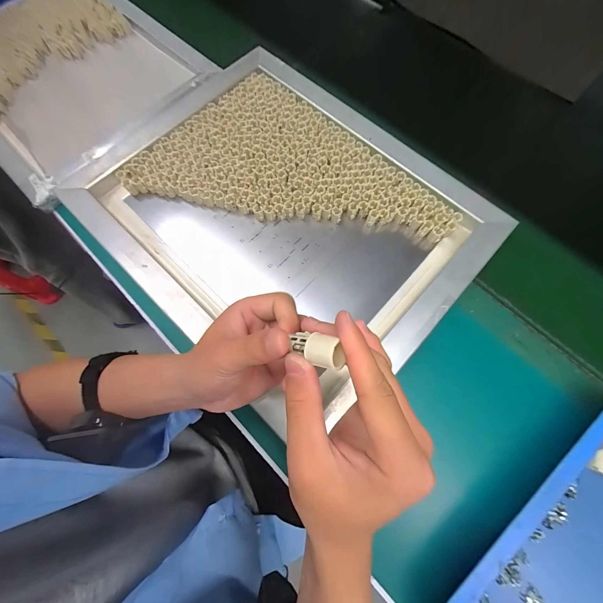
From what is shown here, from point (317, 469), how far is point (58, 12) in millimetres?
892

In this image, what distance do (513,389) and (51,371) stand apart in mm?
537

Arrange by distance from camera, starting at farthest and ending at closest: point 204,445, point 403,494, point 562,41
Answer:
point 562,41, point 204,445, point 403,494

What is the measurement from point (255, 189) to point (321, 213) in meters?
0.103

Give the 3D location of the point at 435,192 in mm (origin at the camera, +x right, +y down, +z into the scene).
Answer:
(195, -159, 373)

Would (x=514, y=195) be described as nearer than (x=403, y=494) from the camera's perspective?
No

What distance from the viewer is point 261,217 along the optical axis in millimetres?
376

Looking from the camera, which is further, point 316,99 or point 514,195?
point 514,195

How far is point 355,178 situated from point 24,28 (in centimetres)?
73.0

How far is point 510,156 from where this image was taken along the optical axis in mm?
717

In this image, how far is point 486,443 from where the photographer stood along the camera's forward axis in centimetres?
30.9

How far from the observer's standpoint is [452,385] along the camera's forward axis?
1.087 feet

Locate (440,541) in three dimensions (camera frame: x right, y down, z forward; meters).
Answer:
(0.158, 0.274, 0.290)

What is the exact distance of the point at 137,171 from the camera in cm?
38.5

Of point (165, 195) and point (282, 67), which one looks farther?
point (282, 67)

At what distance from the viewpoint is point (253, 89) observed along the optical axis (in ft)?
1.417

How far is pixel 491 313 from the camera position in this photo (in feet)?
1.133

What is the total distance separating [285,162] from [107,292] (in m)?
0.702

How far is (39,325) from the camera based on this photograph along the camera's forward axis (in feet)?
3.652

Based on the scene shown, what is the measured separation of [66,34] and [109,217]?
0.479 metres

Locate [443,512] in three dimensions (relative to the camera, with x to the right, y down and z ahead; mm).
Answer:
(169, 251, 302)

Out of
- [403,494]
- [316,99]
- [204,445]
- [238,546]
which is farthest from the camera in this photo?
[316,99]

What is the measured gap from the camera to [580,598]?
313 mm
